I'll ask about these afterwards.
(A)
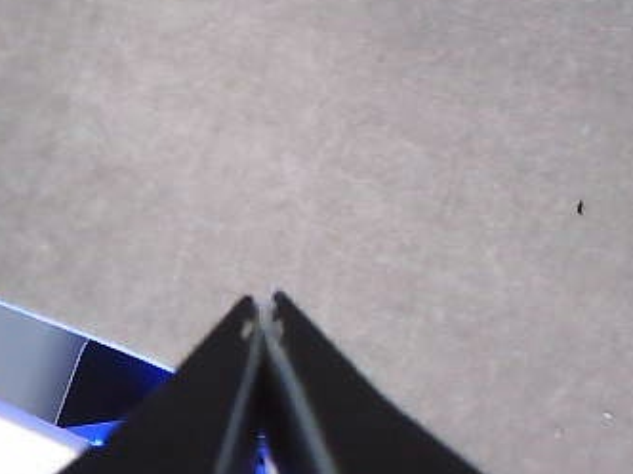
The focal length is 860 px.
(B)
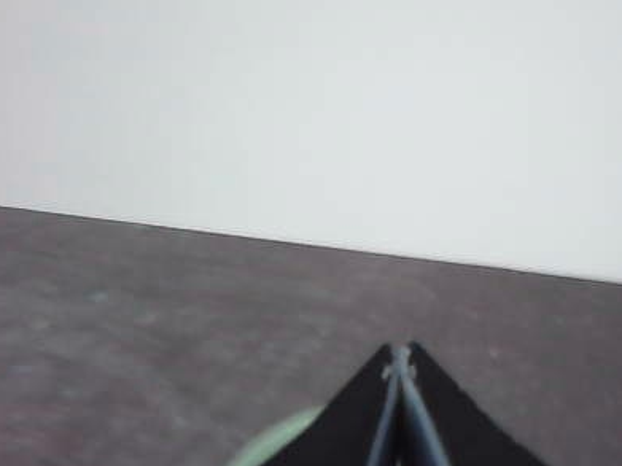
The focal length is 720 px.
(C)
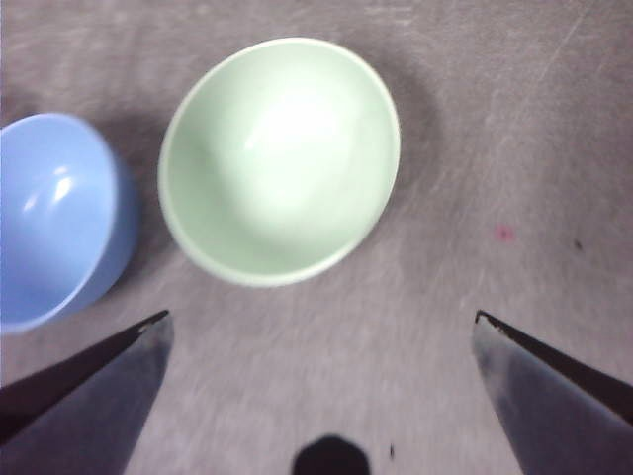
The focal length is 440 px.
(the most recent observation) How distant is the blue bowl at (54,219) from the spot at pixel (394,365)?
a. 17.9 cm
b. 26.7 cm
b
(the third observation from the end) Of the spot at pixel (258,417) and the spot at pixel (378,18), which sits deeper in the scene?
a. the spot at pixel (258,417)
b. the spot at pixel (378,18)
b
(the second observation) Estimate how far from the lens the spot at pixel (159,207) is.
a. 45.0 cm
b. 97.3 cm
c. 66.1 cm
b
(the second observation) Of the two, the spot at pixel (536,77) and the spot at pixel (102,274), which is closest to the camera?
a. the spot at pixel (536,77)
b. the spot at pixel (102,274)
a
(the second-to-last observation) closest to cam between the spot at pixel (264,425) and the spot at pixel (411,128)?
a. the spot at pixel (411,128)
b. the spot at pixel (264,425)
b
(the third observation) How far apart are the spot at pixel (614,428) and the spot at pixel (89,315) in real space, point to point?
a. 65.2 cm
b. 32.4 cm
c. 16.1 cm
b
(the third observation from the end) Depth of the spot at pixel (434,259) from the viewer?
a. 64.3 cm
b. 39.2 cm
b
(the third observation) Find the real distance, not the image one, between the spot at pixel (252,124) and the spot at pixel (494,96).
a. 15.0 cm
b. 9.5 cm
a
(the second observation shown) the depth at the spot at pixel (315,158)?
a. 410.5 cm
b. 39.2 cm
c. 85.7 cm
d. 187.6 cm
c
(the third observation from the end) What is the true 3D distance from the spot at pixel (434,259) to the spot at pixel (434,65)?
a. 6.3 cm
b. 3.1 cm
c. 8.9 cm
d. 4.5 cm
c
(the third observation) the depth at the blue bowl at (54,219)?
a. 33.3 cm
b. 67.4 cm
a
